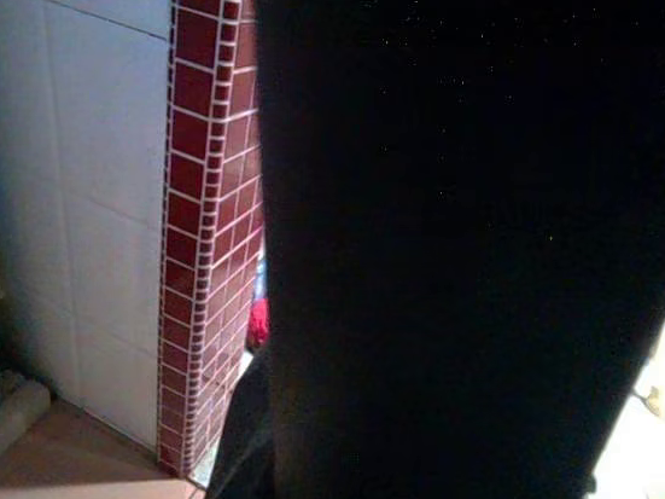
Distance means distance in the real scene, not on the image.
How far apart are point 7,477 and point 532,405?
1.028 meters

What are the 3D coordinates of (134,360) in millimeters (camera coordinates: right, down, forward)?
(-327, 184, 799)

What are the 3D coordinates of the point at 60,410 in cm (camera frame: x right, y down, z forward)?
(-53.1, 31.4, 93.8)

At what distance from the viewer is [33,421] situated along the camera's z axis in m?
0.895

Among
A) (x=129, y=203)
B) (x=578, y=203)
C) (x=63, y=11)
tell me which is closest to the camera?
(x=578, y=203)

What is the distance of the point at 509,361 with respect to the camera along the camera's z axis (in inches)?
2.42

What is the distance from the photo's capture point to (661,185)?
0.053 metres

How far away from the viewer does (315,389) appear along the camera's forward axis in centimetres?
7.0

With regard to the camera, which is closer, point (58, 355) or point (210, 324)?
point (210, 324)

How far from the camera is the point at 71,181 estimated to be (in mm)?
669

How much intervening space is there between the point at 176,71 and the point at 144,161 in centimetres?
13.3

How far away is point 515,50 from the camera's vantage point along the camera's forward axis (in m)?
0.051

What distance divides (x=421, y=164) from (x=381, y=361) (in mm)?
26

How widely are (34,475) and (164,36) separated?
2.553 ft

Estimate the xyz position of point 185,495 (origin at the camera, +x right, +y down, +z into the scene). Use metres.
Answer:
(-0.264, 0.442, 0.864)

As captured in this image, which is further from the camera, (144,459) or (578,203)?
(144,459)

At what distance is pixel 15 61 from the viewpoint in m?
0.613

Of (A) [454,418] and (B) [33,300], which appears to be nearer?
(A) [454,418]

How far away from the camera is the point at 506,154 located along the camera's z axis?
2.13 inches

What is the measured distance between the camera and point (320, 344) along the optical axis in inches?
2.61

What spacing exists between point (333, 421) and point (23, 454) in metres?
1.023

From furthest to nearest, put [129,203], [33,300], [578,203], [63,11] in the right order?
[33,300] → [129,203] → [63,11] → [578,203]

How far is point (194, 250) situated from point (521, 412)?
59.0 cm
